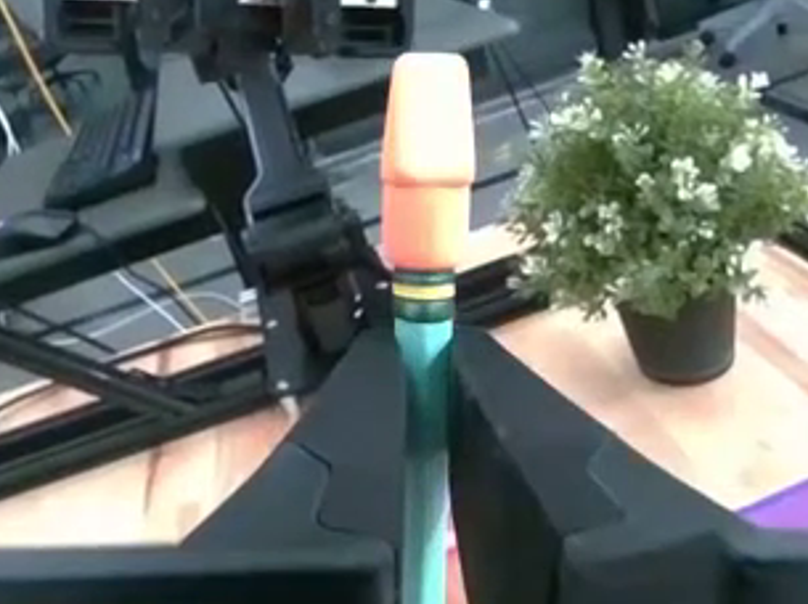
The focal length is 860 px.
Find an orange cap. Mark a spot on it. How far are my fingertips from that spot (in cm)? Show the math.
Where the fingertips would meet: at (431, 364), depth ≈ 10.9 cm
Orange cap: at (427, 123), depth ≈ 10.0 cm
Forward = object depth − fingertip depth = 10.0 − 10.9 = -0.9 cm
Right of the fingertips ≈ -0.1 cm
Down from the fingertips ≈ -3.0 cm
Straight-line distance = √(forward² + right² + down²) = √((-0.9)² + (-0.1)² + (-3.0)²) = 3.1 cm
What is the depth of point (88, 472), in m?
0.684
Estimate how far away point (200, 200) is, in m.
1.042
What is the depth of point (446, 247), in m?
0.099
